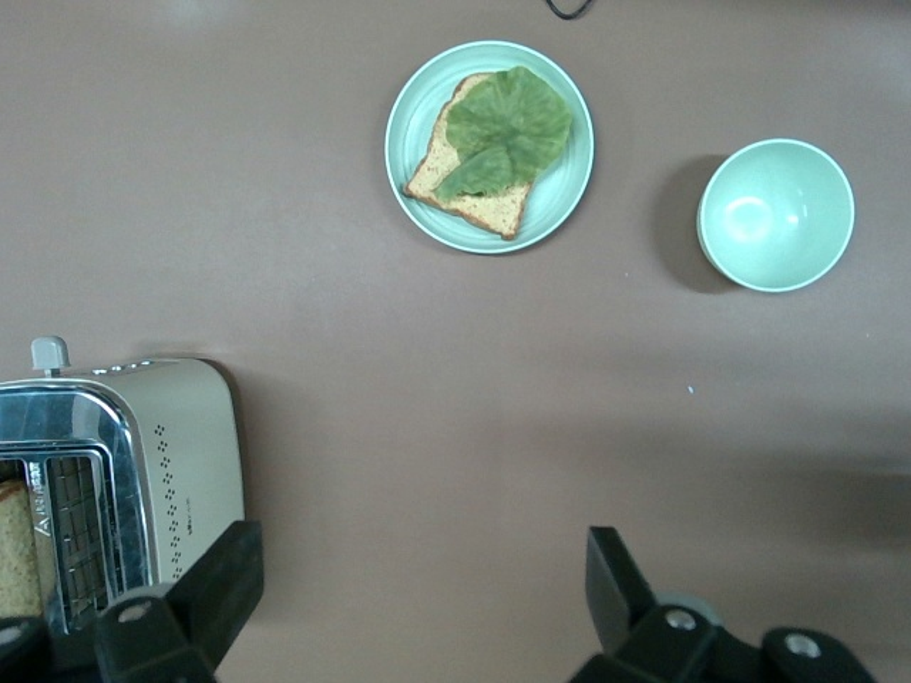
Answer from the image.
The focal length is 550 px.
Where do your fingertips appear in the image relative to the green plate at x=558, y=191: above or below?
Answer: below
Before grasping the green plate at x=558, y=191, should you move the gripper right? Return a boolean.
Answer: true
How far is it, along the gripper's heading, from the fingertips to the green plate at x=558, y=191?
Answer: 0.395 meters
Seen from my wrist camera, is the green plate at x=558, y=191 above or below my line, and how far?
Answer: up 0.182 meters
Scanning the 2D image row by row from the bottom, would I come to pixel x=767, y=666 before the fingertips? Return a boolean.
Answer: true
